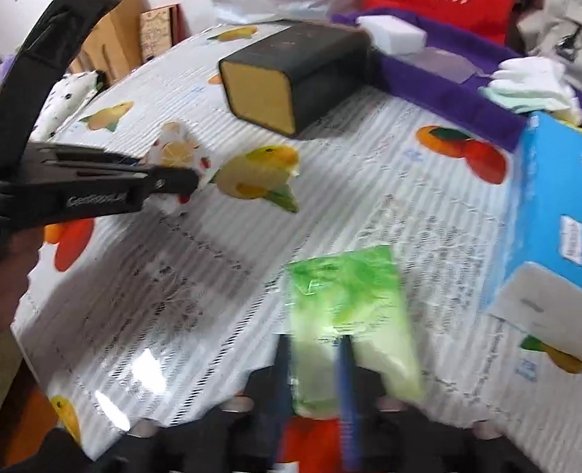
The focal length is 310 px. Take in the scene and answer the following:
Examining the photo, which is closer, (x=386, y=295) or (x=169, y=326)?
(x=386, y=295)

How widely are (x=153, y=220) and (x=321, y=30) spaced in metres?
0.22

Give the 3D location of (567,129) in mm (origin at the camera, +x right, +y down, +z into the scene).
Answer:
(199, -86, 152)

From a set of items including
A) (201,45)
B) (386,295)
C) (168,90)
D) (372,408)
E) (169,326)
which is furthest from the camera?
(201,45)

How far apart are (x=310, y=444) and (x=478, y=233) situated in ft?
0.53

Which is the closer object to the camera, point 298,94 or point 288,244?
point 288,244

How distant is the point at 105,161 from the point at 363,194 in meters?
0.18

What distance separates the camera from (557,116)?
0.19 metres

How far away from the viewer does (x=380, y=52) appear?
9.91 inches

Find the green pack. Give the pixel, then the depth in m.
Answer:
(348,304), 0.133 m

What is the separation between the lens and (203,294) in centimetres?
17.2

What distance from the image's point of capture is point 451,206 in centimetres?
19.3

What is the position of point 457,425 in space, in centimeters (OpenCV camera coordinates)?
(8.0, 9.1, 11.5)

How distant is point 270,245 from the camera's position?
0.19 metres

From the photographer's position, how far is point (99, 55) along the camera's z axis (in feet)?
2.72

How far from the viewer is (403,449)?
0.06 meters

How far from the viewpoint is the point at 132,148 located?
26.8 centimetres

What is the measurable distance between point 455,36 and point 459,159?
269 millimetres
